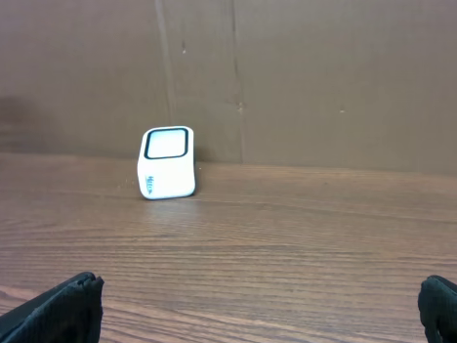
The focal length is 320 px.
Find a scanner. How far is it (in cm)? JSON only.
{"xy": [167, 161], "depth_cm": 51.7}
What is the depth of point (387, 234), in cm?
42.8
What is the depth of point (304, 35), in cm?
54.0
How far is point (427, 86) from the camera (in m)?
0.534
